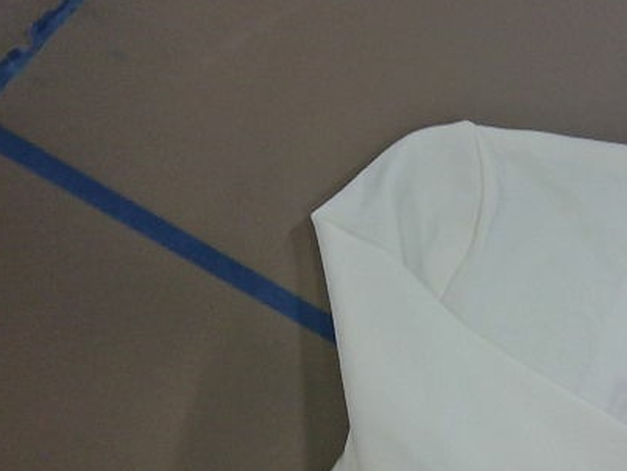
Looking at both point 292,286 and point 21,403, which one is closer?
point 21,403

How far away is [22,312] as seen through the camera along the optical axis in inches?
11.31

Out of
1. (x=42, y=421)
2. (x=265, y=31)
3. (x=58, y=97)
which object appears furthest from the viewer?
(x=265, y=31)

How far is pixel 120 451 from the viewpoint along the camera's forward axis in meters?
0.275

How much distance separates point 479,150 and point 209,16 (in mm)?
145

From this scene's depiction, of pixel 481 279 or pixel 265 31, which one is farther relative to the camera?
pixel 265 31

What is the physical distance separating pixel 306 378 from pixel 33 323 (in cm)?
10.7

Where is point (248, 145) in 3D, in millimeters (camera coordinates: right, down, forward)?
(-29, -40, 332)

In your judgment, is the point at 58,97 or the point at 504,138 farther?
the point at 504,138

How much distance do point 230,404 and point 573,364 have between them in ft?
0.509

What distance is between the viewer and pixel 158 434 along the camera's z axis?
0.280 metres

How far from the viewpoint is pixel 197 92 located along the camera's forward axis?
0.336 m

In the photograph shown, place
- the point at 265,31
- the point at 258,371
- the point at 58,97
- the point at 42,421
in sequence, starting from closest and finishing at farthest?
the point at 42,421 → the point at 258,371 → the point at 58,97 → the point at 265,31

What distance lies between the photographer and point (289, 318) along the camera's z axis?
30.6cm

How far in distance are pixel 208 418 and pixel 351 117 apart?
0.505 feet

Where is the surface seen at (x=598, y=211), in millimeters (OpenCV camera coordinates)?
(144, -12, 356)

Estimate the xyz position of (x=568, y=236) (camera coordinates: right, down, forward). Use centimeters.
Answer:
(12.5, 0.0, 34.7)

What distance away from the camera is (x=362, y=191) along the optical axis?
1.087 feet

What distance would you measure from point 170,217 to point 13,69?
3.65 inches

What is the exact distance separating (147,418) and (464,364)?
13.2 centimetres

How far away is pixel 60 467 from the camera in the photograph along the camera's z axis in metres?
0.270

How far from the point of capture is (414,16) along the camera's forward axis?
0.378 metres

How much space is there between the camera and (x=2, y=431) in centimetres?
27.1
